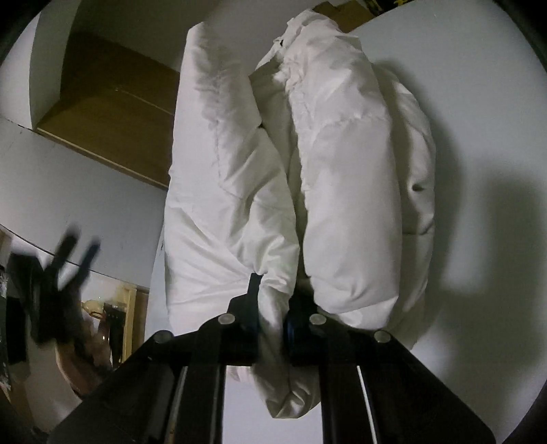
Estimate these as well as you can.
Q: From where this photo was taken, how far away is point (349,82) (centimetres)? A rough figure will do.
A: 7 cm
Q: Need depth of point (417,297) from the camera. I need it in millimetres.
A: 78 mm
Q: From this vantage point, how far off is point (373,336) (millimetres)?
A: 62 mm
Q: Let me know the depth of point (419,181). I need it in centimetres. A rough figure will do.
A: 7 cm
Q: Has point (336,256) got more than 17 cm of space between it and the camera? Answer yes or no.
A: no
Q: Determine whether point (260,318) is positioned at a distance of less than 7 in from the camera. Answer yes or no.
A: yes
